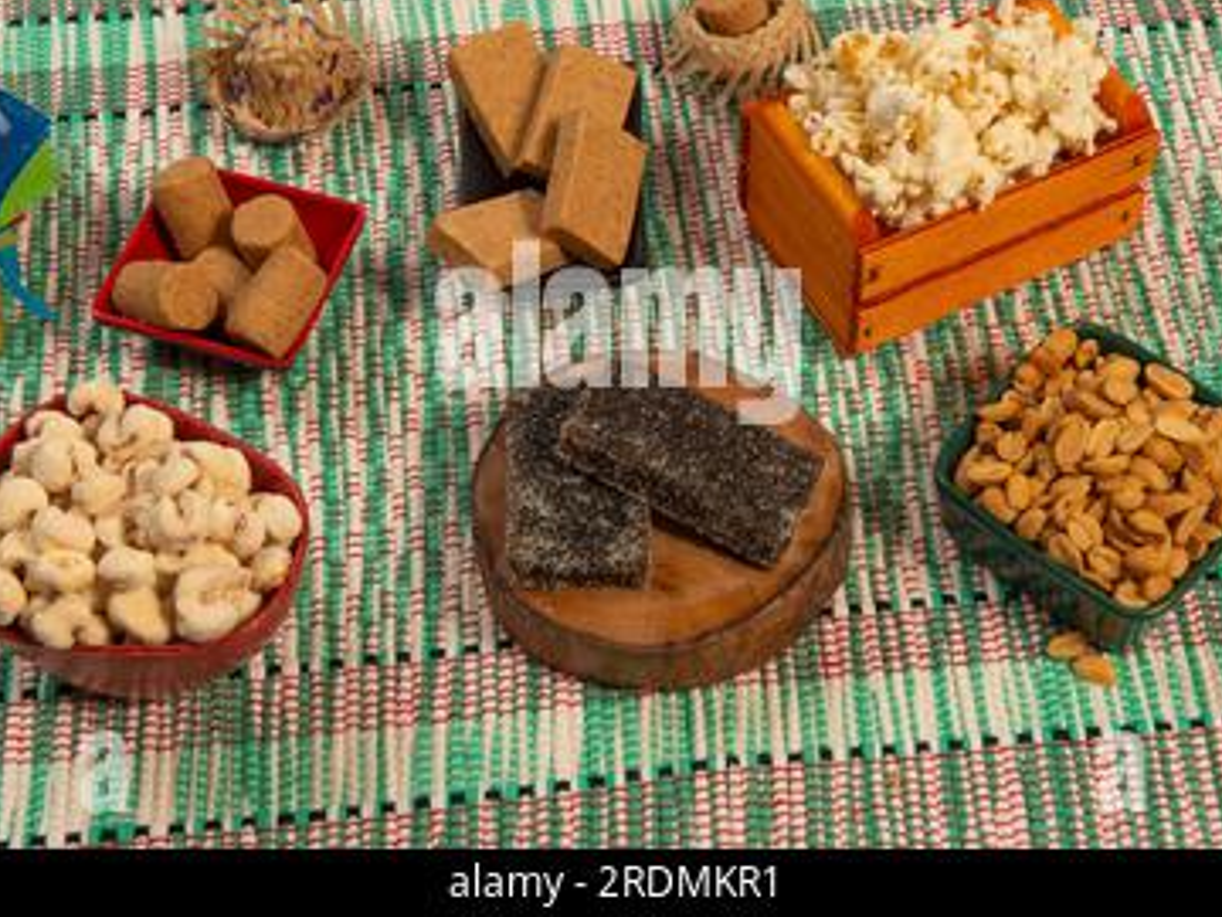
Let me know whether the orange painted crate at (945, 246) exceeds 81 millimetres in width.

yes

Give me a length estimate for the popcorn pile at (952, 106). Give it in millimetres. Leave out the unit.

107

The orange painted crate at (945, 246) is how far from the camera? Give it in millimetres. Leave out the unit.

1114

